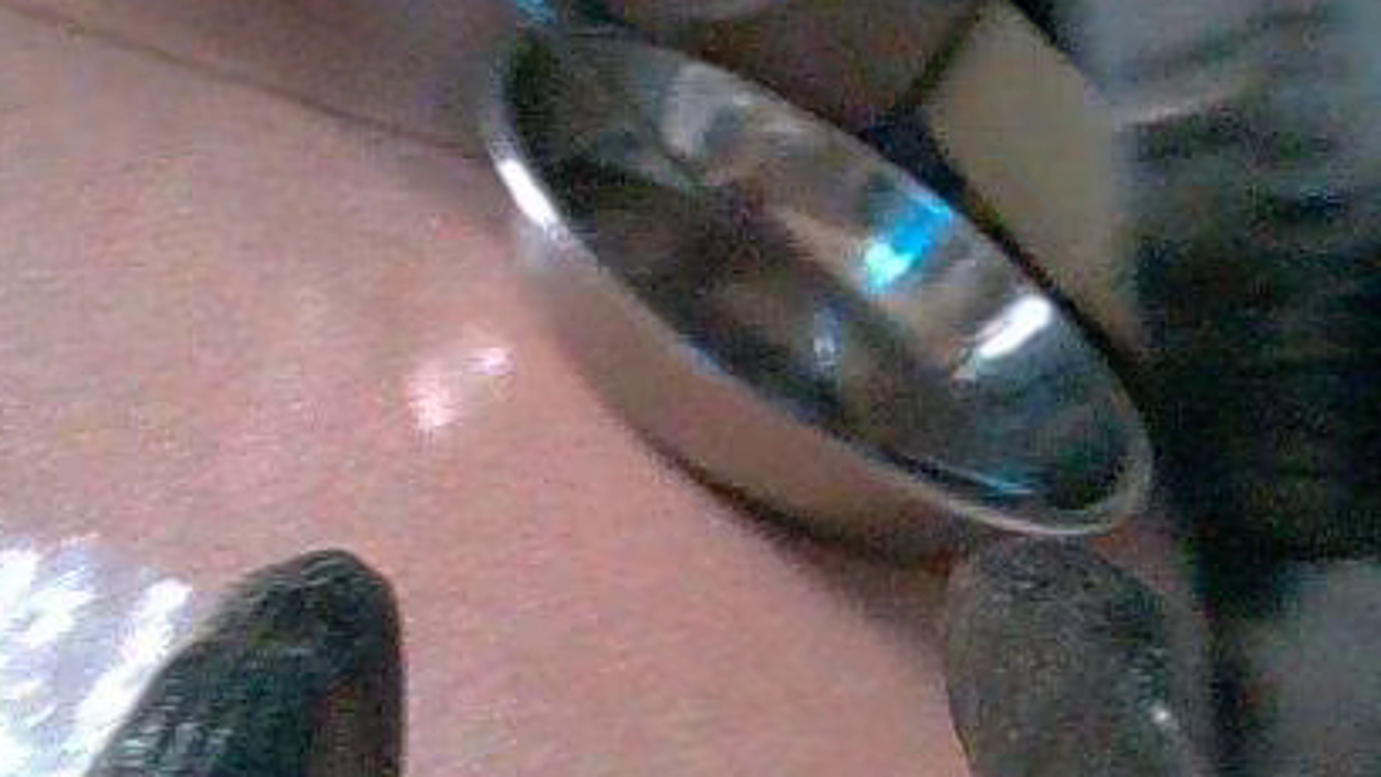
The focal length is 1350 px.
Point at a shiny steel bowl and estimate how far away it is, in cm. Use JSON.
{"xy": [808, 332], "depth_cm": 32.7}
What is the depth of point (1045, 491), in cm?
29.0
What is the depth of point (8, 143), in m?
0.230
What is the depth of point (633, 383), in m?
0.253
